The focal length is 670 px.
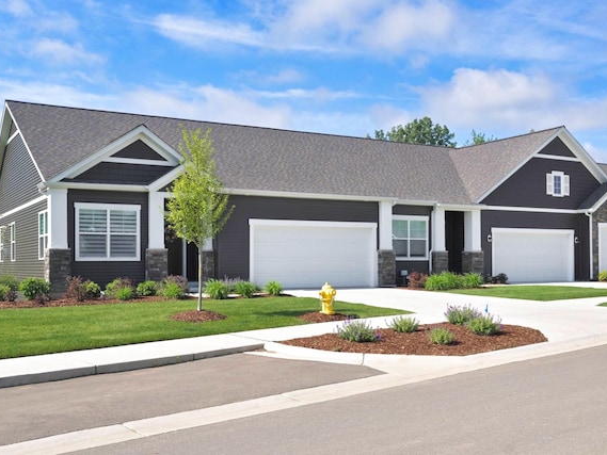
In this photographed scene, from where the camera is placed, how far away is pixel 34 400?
8.55m

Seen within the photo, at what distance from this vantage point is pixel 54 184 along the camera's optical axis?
20706 millimetres

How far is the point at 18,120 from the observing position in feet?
79.7

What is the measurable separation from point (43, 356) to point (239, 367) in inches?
129

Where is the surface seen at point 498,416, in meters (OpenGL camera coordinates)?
(2.11, -2.04, -7.28)

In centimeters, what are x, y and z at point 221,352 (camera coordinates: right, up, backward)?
(-143, -217, -1163)

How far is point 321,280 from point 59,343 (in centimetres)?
1504

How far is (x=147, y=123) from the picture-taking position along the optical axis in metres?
27.0

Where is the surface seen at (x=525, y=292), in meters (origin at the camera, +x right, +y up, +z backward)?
(7.73, -2.27, -23.44)

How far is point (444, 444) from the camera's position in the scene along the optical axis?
20.4ft

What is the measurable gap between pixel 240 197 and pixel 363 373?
1489cm

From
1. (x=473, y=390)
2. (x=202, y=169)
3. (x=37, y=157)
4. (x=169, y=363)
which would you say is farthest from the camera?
(x=37, y=157)

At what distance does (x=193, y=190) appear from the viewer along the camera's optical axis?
15120 mm

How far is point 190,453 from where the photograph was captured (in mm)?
6222

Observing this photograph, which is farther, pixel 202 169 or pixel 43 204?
pixel 43 204

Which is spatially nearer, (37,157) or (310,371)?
(310,371)

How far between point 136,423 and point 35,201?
17.8 m

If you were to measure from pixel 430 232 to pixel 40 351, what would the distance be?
20.1m

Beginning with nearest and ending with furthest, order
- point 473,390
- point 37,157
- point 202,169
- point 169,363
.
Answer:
point 473,390
point 169,363
point 202,169
point 37,157

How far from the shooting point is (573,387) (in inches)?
344

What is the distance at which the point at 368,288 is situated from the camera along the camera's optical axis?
84.4 feet

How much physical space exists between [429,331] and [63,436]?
8099mm

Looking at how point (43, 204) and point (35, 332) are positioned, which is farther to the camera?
point (43, 204)
